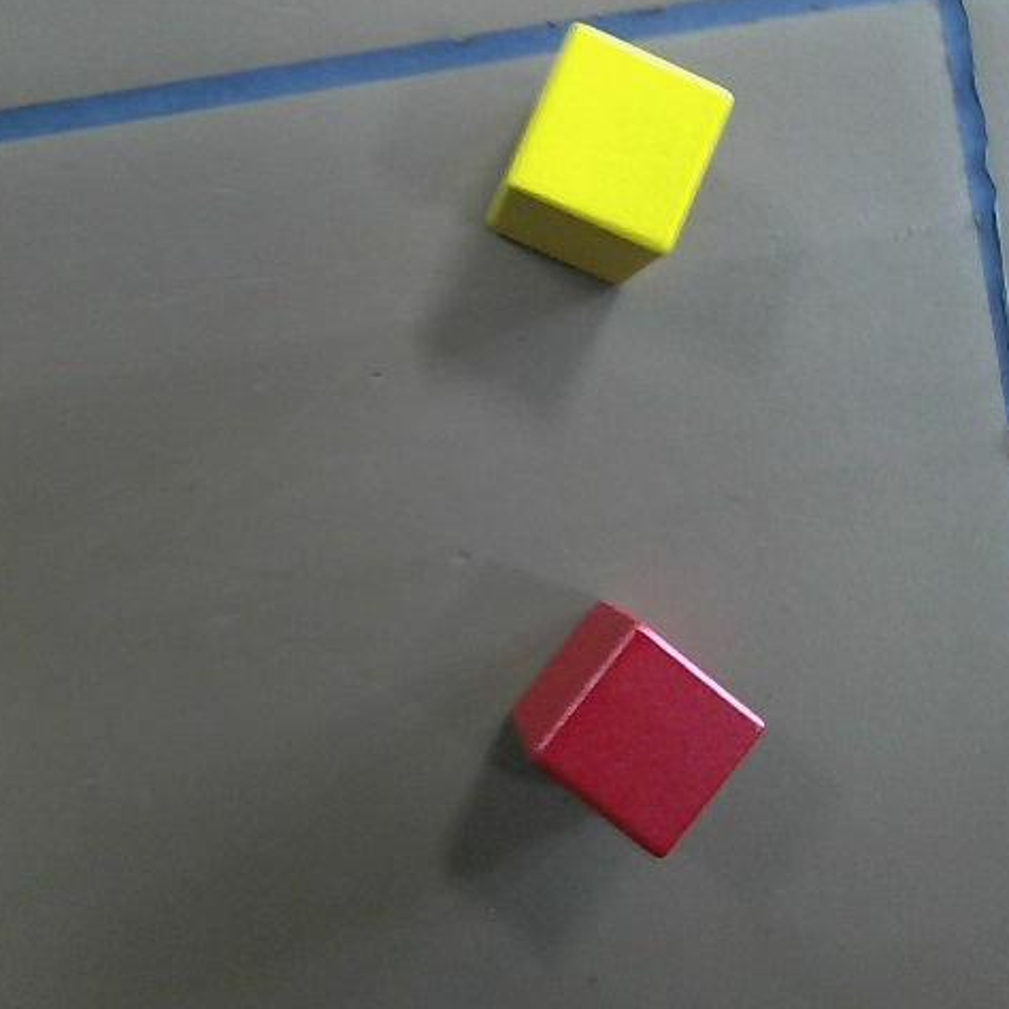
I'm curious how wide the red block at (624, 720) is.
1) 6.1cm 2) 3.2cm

1)

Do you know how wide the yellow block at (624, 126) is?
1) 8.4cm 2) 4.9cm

2)

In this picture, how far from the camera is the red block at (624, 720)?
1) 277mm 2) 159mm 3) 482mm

1)

